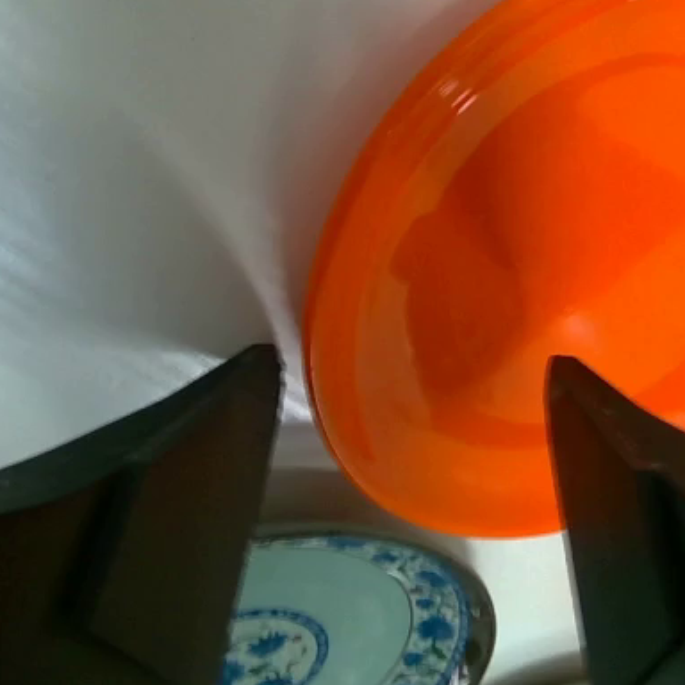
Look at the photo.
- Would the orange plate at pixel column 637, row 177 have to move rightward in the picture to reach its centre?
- No.
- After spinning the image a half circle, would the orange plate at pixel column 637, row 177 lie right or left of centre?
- Left.
